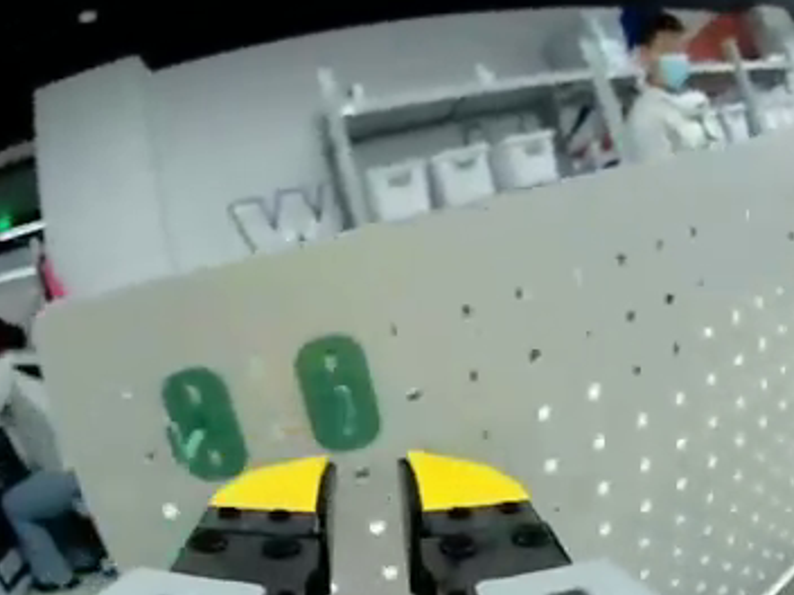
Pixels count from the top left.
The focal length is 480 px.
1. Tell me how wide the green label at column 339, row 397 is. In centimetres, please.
Just about 2.4 cm.
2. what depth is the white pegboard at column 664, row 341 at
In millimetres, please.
Maybe 185 mm.
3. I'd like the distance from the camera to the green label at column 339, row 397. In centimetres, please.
Maybe 16.6 cm.
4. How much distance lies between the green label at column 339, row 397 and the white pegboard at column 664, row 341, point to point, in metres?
Best guess: 0.150 m.
